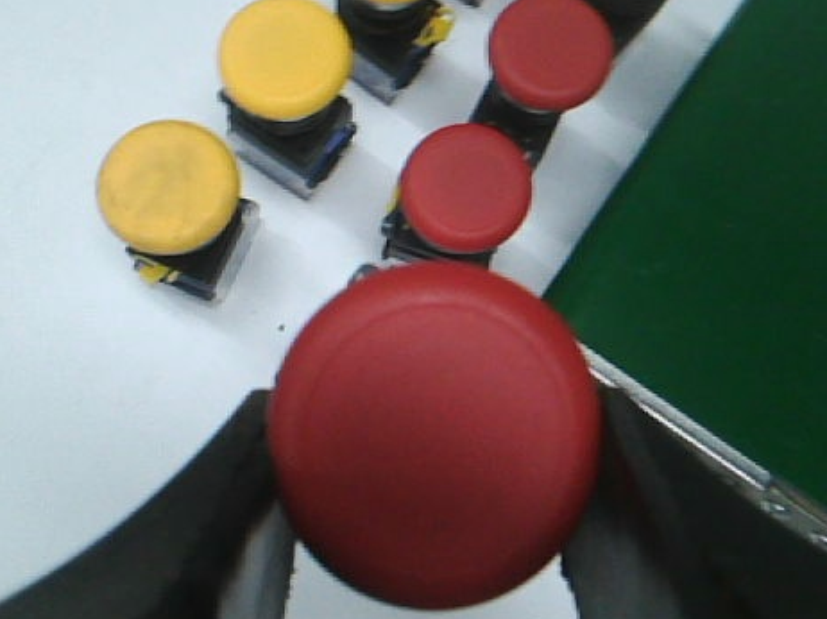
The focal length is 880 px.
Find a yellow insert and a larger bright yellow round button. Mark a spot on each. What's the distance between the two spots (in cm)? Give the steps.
Yellow insert: at (285, 47), depth ~ 25.4 cm
Larger bright yellow round button: at (169, 176), depth ~ 24.1 cm
Gap in the image plane ~ 4.8 cm
Depth gap = 25.4 - 24.1 = 1.3 cm
Total distance = sqrt(gap in the image plane**2 + depth gap**2) = sqrt(4.8**2 + 1.3**2) = 5.0 cm
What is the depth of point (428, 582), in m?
0.101
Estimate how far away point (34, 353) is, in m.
0.299
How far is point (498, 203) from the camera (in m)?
0.248
